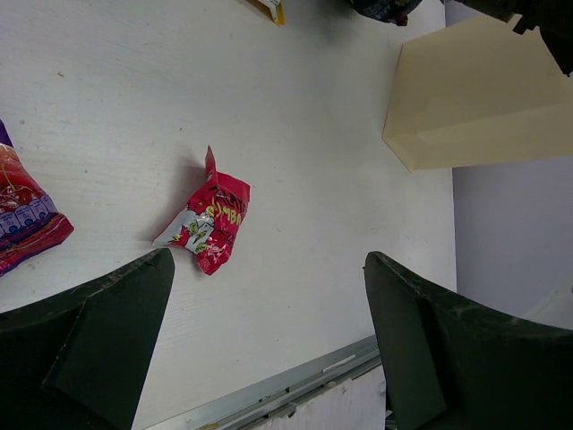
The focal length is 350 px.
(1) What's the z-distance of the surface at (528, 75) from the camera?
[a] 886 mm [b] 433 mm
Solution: [b] 433 mm
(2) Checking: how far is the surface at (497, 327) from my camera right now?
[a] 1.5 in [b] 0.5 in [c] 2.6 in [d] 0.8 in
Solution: [c] 2.6 in
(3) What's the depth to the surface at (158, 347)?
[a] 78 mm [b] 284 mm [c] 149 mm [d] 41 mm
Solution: [b] 284 mm
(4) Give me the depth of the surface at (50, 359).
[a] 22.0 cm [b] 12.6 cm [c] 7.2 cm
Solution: [c] 7.2 cm
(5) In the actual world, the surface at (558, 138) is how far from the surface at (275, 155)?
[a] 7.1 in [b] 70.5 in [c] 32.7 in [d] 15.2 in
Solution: [d] 15.2 in
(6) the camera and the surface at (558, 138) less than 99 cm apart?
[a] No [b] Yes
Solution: [b] Yes
